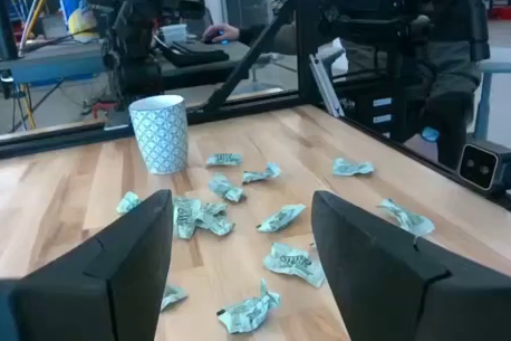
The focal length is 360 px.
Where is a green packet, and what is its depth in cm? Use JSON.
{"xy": [282, 217], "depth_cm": 38.3}
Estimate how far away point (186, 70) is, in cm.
97.3
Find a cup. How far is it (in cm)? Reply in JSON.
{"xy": [158, 119], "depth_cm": 49.5}
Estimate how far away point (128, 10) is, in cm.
59.7
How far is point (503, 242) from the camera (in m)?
0.310
